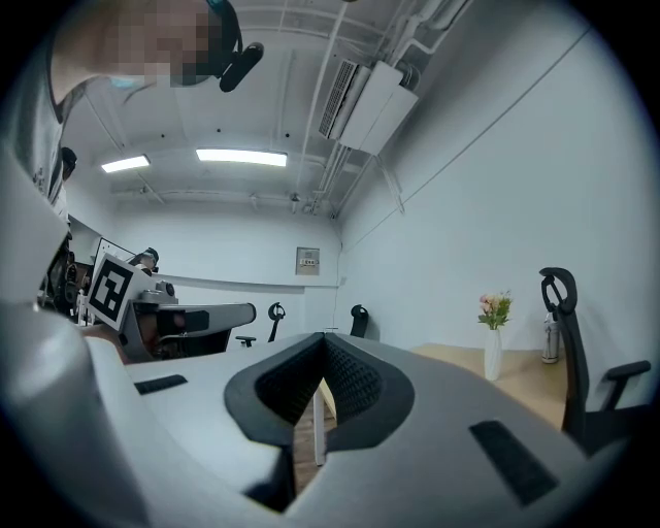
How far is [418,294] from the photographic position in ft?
4.27

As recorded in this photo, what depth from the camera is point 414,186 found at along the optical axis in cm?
139.3

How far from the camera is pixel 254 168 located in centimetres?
236.2

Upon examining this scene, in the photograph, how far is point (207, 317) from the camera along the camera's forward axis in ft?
0.40

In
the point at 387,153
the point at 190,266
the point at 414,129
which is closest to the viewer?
the point at 414,129

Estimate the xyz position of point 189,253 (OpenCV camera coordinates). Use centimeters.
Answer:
(-267.2, -9.8, 243.6)

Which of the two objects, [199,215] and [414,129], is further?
[199,215]

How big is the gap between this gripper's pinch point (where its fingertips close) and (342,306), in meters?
2.98

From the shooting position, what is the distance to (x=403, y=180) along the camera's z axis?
1.54m

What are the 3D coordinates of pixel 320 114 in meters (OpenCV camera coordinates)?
(-0.085, -1.896, 1.618)

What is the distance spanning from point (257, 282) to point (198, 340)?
2826 millimetres

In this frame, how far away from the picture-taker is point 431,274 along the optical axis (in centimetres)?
117.3

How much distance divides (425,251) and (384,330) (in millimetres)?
1065

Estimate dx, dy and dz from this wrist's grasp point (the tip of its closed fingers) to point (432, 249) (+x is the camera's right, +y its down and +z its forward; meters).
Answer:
(0.915, -0.132, 1.072)

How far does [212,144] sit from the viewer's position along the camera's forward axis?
1827mm

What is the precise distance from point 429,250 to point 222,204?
3653mm

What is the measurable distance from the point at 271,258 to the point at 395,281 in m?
2.21

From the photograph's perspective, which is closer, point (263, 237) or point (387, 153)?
point (387, 153)

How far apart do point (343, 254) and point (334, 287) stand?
69.5 cm

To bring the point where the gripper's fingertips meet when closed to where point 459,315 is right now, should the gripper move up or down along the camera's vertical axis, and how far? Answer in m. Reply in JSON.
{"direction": "down", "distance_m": 0.357}

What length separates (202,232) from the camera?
101.96 inches

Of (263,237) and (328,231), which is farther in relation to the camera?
(328,231)

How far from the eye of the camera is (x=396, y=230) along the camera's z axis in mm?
1657

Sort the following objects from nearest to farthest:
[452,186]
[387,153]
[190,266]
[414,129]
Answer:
[452,186] < [414,129] < [387,153] < [190,266]

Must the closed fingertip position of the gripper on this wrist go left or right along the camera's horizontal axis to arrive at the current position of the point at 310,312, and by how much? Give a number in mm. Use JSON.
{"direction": "left", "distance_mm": 292}

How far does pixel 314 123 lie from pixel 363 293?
8.438 ft

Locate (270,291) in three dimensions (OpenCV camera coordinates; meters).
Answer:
(-1.052, 0.623, 2.786)
